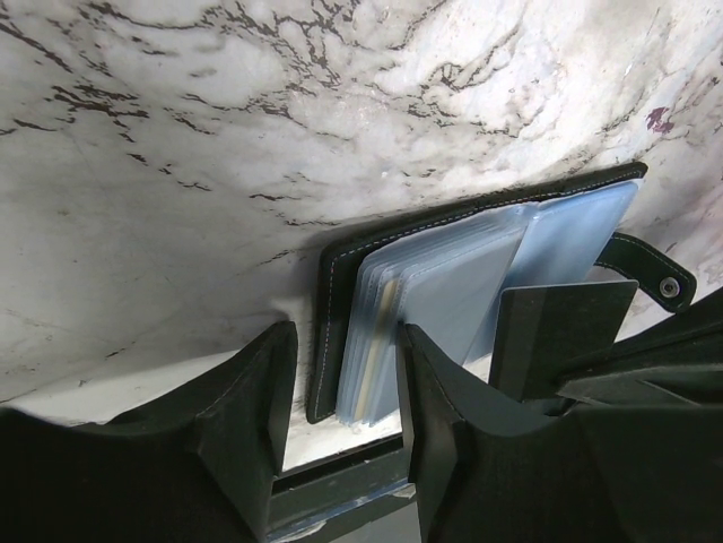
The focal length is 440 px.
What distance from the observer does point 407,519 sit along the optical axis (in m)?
0.449

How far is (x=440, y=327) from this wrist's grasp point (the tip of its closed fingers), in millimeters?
39

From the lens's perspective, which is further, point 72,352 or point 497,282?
point 497,282

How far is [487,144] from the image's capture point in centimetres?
13.8

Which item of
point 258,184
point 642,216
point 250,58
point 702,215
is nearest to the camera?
point 250,58

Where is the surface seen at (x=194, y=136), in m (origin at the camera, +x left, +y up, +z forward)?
(0.036, 0.029, 0.092)

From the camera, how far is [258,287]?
5.16 inches

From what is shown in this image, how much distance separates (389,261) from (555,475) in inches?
3.74

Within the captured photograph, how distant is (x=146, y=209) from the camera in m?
0.098

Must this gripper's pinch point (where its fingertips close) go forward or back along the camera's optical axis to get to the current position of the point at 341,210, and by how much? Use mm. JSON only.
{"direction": "back", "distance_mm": 22}

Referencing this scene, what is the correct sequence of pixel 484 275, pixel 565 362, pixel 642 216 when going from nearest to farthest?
1. pixel 484 275
2. pixel 565 362
3. pixel 642 216

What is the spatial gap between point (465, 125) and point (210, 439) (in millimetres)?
105

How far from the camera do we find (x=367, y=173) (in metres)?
0.122

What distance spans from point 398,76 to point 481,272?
7.7cm

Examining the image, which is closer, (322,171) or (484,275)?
(322,171)

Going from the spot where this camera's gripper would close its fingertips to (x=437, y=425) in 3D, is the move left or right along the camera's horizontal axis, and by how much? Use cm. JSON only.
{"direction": "right", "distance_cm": 2.0}

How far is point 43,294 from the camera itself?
9.9 centimetres

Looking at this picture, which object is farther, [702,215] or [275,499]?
[702,215]

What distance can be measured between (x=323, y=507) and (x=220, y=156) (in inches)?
10.81

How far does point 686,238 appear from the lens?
0.968 feet

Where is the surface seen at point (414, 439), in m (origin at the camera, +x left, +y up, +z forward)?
(-0.013, -0.043, 0.116)

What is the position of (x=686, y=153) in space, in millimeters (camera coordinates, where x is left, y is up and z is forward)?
(-154, 59, 210)

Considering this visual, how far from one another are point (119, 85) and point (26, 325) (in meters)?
0.062

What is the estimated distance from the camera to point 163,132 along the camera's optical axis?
0.089 metres

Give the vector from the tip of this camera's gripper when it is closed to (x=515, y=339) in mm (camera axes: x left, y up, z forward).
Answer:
(-73, -9, 46)

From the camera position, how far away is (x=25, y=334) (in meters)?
0.104

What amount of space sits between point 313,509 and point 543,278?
0.215 m
